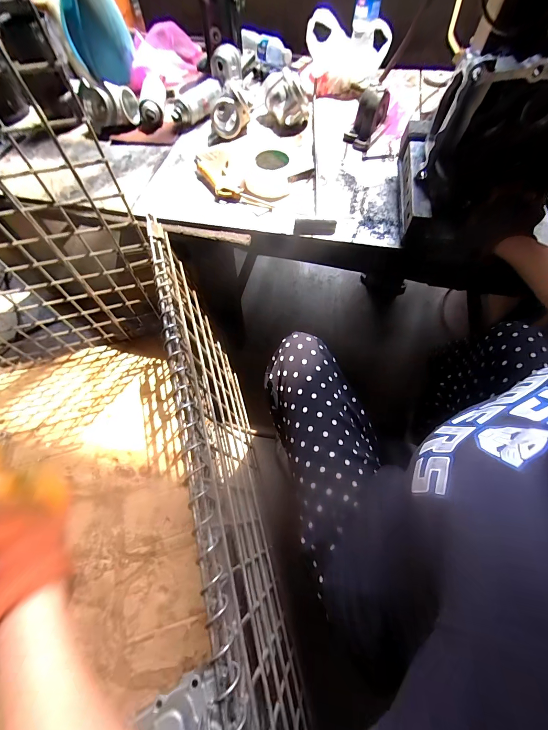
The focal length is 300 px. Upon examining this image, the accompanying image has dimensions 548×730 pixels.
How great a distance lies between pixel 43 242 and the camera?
543 millimetres

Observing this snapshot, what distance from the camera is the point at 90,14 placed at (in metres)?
0.688

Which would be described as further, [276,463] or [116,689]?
[276,463]

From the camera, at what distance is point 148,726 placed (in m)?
0.464

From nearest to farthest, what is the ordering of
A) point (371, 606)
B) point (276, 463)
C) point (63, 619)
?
point (63, 619) → point (371, 606) → point (276, 463)

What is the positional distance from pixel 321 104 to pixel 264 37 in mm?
250

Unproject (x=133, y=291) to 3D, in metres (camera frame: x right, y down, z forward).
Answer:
(-0.336, -0.174, 0.708)

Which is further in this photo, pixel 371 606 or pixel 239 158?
pixel 239 158

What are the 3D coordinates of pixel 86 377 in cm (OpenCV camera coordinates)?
(-51.5, 3.4, 81.4)

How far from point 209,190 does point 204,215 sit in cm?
7.6

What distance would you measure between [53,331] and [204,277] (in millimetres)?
403

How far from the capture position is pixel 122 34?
0.729m

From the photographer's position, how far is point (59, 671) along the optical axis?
198 millimetres

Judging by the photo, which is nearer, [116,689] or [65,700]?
[65,700]

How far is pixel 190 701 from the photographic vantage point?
1.628ft

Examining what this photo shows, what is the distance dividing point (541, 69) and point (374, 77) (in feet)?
2.305

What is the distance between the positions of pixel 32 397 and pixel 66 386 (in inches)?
3.33

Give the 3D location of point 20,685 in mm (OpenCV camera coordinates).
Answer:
(-160, 202, 187)

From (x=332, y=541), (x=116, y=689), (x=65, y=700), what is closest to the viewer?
(x=65, y=700)

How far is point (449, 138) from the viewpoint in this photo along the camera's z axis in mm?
516

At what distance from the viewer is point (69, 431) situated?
749 mm

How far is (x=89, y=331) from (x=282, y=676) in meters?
0.817

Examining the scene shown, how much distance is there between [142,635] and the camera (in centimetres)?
56.9
